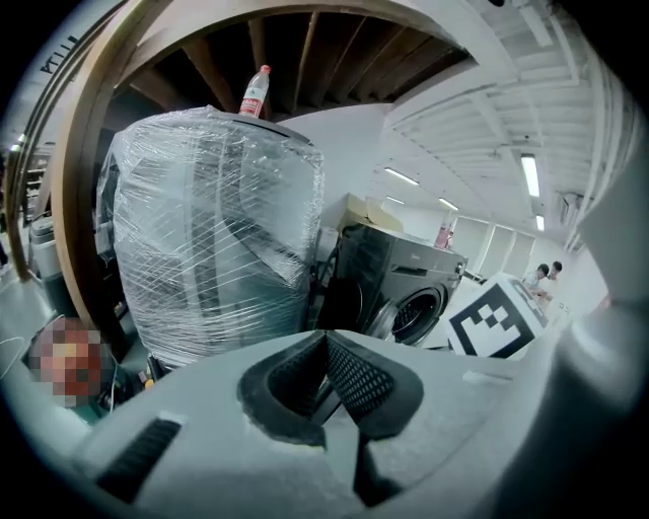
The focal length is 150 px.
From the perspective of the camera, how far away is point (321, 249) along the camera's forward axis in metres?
1.457

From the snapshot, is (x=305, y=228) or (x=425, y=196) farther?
(x=425, y=196)

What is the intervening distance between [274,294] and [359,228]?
1.798 ft

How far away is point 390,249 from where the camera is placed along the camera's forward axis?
1.702ft

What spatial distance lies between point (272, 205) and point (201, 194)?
0.538ft

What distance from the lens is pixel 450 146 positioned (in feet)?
6.236

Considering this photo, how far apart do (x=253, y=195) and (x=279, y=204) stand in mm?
67

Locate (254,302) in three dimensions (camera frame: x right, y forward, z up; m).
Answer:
(-0.198, 0.397, -0.133)

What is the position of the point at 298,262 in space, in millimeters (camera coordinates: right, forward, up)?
(-80, 461, -21)

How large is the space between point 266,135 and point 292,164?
0.310 ft

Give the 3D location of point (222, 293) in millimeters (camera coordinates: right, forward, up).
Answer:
(-265, 349, -99)

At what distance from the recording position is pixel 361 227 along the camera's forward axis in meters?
0.756

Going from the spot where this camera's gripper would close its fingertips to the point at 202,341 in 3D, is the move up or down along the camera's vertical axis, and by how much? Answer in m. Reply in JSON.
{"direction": "down", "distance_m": 0.212}

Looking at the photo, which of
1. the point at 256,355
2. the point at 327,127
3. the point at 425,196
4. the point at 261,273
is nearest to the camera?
the point at 256,355

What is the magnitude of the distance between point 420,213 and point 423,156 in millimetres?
3713

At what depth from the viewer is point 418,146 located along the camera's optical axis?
232.8 centimetres

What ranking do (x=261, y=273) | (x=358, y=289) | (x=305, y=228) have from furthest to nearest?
(x=358, y=289), (x=305, y=228), (x=261, y=273)

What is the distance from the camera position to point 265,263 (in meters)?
0.382

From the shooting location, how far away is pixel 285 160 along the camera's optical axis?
0.328 metres

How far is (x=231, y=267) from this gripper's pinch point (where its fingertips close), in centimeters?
33.2

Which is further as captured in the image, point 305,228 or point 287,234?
point 305,228

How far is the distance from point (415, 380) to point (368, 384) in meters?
0.026

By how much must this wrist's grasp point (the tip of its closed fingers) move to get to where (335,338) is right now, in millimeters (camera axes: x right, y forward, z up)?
(-1, -15, -2)

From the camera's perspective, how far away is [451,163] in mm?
2407

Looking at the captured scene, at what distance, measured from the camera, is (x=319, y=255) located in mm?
1465

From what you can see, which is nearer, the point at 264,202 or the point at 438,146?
the point at 264,202

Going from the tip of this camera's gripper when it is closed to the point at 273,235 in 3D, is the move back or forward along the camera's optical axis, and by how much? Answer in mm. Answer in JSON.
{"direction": "forward", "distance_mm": 269}
